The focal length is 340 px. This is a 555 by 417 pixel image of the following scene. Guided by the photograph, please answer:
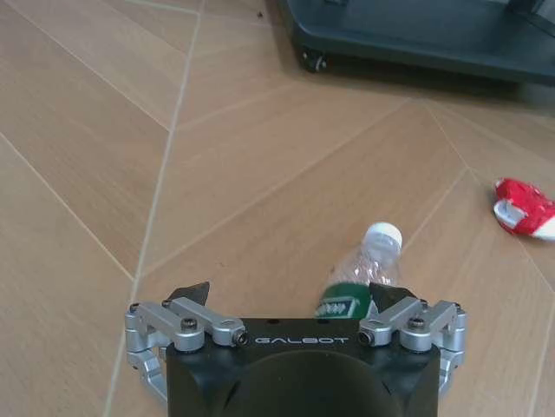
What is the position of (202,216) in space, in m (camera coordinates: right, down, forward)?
(-0.066, 0.006, 0.320)

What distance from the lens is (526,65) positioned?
55.9 centimetres

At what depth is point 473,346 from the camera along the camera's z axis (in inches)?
11.18

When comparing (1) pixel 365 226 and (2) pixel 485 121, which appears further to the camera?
(2) pixel 485 121

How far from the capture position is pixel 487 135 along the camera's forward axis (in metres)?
0.549

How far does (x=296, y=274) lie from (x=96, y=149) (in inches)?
9.59

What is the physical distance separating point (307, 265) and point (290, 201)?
0.078 m

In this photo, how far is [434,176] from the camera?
0.441 metres

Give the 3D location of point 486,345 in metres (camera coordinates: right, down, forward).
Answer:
(0.183, 0.115, 0.287)

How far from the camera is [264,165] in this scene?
390mm

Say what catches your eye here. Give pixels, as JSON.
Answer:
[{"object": "bottle", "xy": [363, 278]}]

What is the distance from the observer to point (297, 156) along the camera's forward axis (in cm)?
41.2

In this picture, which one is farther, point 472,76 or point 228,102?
point 472,76

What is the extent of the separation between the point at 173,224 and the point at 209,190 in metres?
0.056

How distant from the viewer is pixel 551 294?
0.340 metres

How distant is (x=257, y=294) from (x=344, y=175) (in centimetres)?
19.7

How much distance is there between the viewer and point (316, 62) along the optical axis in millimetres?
560

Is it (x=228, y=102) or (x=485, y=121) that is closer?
(x=228, y=102)
